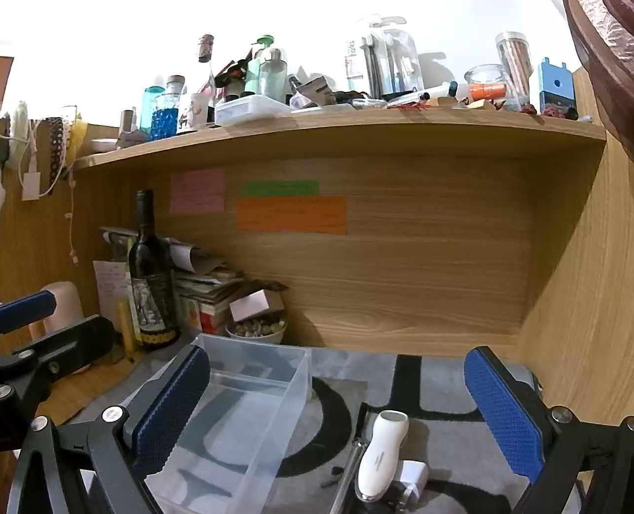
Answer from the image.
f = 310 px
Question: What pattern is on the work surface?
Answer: It is grey with bold black curved shapes and lines.

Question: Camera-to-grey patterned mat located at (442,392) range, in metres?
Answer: I'd estimate 0.373 m.

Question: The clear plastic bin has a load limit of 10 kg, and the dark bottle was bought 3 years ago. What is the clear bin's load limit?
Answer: 10 kg

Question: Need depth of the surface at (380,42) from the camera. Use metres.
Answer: 0.385 m, roughly.

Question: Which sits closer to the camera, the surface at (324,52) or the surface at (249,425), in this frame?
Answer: The closer one is the surface at (249,425).

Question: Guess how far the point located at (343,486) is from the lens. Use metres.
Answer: Somewhere near 0.222 m.

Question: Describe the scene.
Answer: A wooden desk nook has a curved shelf crowded with bottles, jars and other small items. Below it are a dark bottle, a stack of papers and a small bowl, with coloured paper notes on the back panel. In front, black gripper arms with blue pads reach over a clear plastic bin and a white handheld object on a grey and black surface.

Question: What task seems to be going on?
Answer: The grippers may be about to move items into or out of the clear bin, but nothing is clearly held yet.

